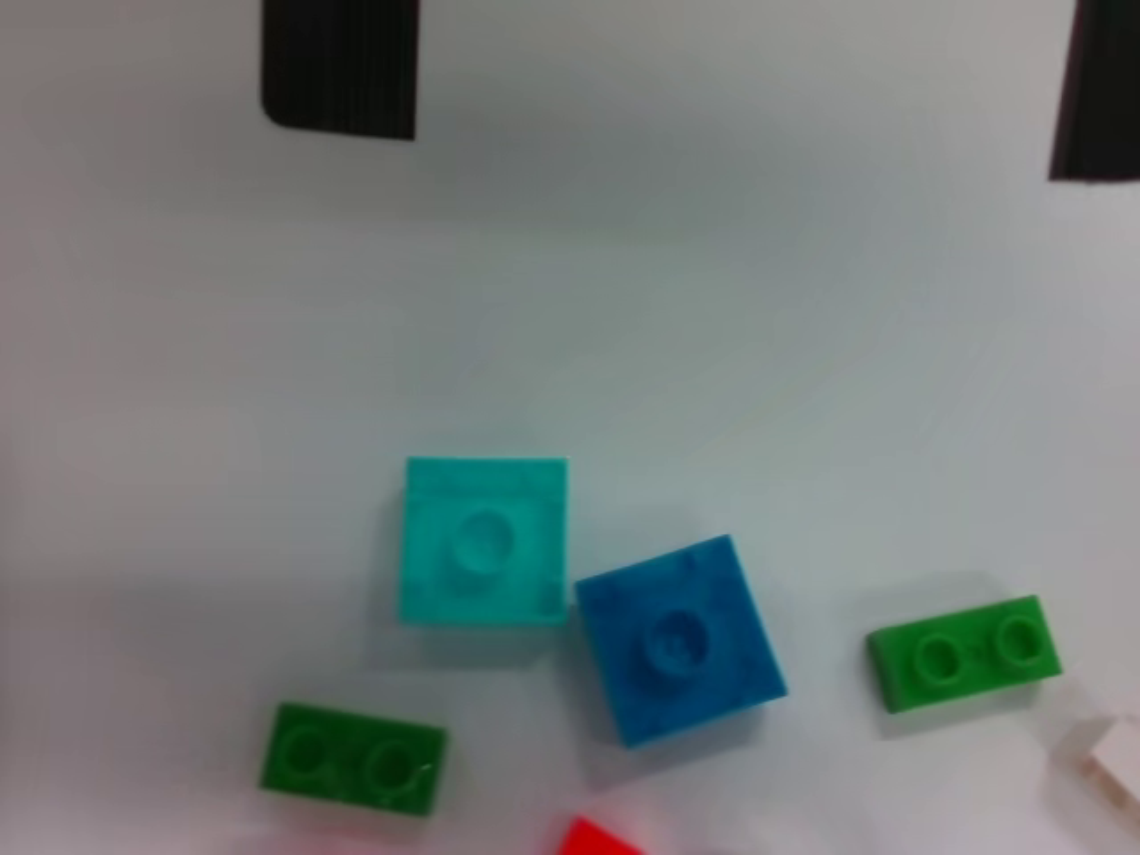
Question: Teleop here, how wide is the blue block at (683, 651) so I can set the jaws? Measure in centimeters. No need to be exact. Spell it out.
Answer: three centimetres

Question: Depth to the green block at (987, 649), please. Measure in centimeters. No need to be exact. Spell it out.
Answer: twenty centimetres

Question: If you measured the green block at (987, 649) with a tape, what would you get along its longest side? Measure in centimeters. No need to be exact. Spell it out.
Answer: three centimetres

